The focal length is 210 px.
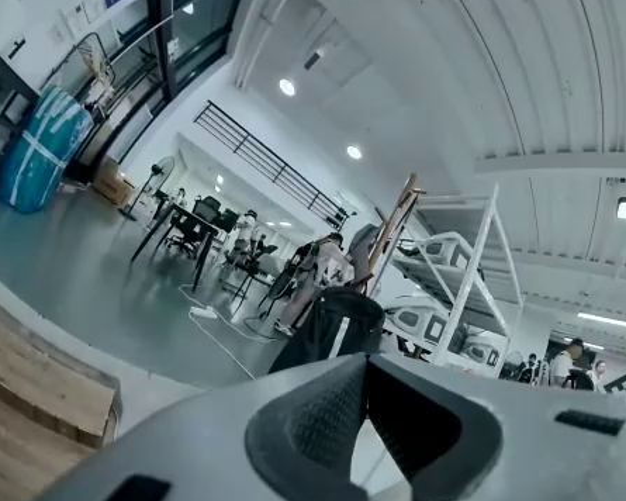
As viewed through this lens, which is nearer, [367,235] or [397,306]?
[367,235]

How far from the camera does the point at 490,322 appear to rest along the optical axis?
4.750 ft

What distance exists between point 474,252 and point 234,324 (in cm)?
214.9

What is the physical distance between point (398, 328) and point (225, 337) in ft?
4.631

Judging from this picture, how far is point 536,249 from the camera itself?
204.9cm

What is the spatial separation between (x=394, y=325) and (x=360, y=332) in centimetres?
48.5

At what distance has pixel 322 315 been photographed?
2.299 feet

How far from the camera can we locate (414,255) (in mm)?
1231

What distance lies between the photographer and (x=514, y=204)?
1.763 m

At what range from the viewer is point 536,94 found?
2.551 ft

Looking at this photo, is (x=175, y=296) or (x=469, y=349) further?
(x=175, y=296)

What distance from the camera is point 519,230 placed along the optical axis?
79.40 inches

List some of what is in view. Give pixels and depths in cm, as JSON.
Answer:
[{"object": "bag", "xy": [331, 324], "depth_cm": 72.6}]

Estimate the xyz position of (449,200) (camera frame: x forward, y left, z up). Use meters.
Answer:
(1.151, -0.855, 0.329)

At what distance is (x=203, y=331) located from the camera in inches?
62.59

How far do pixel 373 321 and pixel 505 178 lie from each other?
7.259 ft

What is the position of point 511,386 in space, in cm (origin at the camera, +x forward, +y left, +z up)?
(4.6, -6.7, -5.0)

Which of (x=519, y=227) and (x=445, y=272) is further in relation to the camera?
(x=519, y=227)
